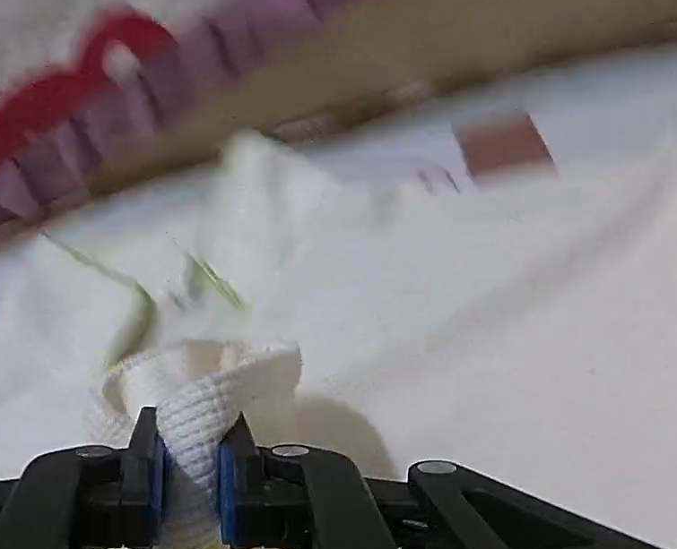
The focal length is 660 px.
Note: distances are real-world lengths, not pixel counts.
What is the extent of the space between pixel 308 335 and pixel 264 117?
0.655ft

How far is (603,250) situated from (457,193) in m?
0.080

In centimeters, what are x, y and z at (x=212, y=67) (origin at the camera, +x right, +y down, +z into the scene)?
(-7.7, -13.1, 40.4)

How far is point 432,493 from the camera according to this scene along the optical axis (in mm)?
91

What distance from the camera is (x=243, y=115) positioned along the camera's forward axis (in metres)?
0.431

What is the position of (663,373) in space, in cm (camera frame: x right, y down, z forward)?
(11.8, 3.5, 21.8)

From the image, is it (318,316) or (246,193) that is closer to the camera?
(318,316)

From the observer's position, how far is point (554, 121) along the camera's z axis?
1.210 feet

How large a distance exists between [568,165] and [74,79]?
0.312 metres

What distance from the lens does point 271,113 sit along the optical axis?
1.411 ft

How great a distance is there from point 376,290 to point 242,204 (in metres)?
0.097

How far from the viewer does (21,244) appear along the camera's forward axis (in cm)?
46.1

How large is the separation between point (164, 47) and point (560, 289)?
0.282 metres

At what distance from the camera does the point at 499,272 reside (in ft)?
0.896

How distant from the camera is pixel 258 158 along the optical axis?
35.6cm

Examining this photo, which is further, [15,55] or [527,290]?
[15,55]

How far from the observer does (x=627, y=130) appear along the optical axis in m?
0.344

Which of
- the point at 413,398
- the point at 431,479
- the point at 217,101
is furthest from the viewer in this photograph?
the point at 217,101

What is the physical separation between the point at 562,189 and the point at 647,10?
186 millimetres

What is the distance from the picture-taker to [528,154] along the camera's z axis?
1.167ft

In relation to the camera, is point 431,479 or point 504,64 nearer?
point 431,479

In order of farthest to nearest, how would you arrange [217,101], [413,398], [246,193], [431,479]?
[217,101]
[246,193]
[413,398]
[431,479]

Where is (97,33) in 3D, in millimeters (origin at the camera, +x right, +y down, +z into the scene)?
(-148, -156, 387)
